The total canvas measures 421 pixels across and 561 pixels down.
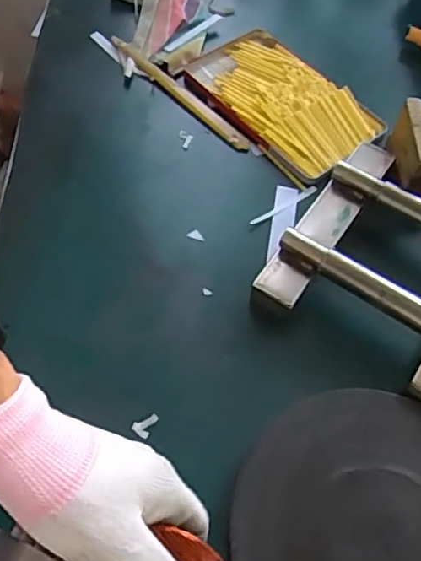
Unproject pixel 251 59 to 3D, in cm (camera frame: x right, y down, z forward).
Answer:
(4.6, -24.7, 65.5)

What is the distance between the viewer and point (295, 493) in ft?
1.427

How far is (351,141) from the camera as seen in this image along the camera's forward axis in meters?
0.595

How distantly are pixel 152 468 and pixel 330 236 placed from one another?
28.6 cm

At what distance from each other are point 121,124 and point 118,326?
23.2cm

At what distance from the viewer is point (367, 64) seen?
0.871 metres

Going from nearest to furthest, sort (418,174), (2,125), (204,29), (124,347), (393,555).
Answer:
(393,555) < (124,347) < (418,174) < (204,29) < (2,125)

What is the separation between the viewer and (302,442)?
45.3 cm

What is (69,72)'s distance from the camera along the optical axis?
64.4cm

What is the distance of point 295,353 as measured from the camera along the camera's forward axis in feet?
1.641

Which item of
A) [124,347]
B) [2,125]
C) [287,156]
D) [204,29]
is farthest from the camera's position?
[2,125]

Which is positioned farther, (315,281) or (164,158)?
(164,158)

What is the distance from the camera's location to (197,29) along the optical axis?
0.671 meters

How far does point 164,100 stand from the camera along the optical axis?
62.9 cm

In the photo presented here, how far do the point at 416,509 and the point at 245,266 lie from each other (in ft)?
0.730

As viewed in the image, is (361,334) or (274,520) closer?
(274,520)

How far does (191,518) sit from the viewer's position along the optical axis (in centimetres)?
32.3

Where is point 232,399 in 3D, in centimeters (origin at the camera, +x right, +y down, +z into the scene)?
(1.5, 8.7, 46.9)

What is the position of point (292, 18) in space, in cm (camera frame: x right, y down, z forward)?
(12.3, -39.7, 88.7)

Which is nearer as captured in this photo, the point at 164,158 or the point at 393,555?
the point at 393,555

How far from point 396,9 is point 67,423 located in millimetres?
714

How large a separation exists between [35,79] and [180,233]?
0.862ft

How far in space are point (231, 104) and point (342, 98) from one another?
4.60 inches
